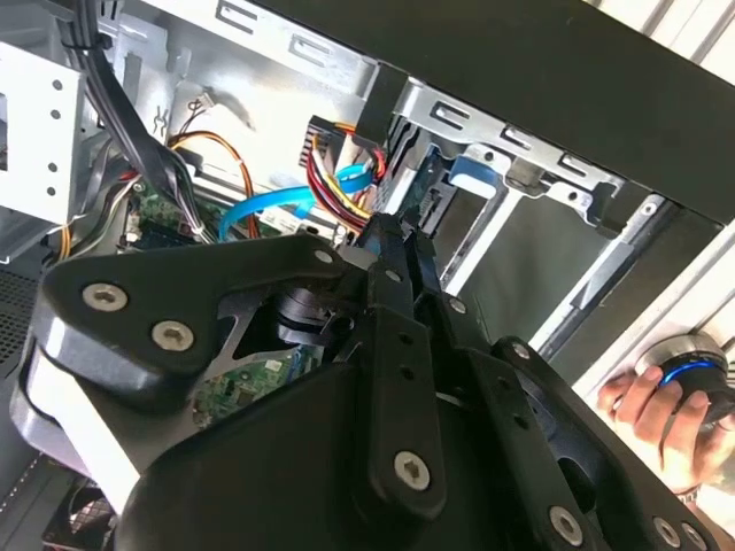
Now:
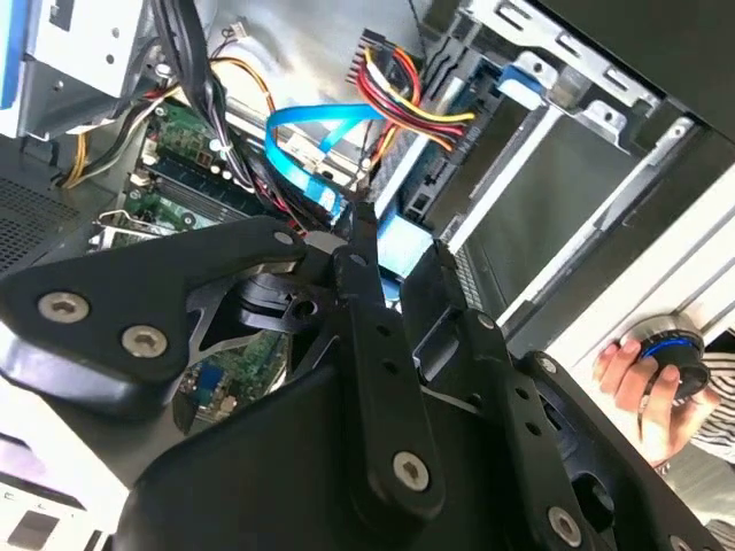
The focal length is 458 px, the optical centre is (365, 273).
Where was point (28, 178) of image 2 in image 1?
[20, 263]
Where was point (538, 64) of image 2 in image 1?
[488, 153]
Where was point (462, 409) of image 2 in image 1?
on the gripper
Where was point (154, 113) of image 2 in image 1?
[132, 189]
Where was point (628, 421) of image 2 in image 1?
[649, 451]
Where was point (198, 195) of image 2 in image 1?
hidden
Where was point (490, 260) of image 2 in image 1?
[483, 310]
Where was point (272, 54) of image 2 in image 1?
[243, 120]
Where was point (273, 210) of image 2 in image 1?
hidden
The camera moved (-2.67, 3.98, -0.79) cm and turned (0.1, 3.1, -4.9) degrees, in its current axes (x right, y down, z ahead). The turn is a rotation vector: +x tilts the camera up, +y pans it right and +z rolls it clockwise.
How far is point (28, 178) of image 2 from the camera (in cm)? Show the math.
In image 1: (20, 263)
Lens distortion: small
Corrected for the turn = (20, 263) rotated by (-0.1, -3.1, 4.9) degrees = (-18, 232)
Parallax in y = 232 - 178 = 54 px
Pixels from centre = 232 - 273 = -41 px
Depth = (focal length · move down - pixels from centre · move ahead) / parallax = (458 · 3.98 - (-41) · (-0.79)) / 54 = (1822.84 - 32.39) / 54 = 1790.45 / 54 = 33.2 cm
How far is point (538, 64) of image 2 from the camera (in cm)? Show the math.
In image 1: (488, 153)
Lens distortion: small
Corrected for the turn = (488, 153) rotated by (-0.1, -3.1, 4.9) degrees = (471, 165)
Parallax in y = 165 - 64 = 101 px
Pixels from centre = 165 - 273 = -108 px
Depth = (focal length · move down - pixels from centre · move ahead) / parallax = (458 · 3.98 - (-108) · (-0.79)) / 101 = (1822.84 - 85.32) / 101 = 1737.52 / 101 = 17.2 cm
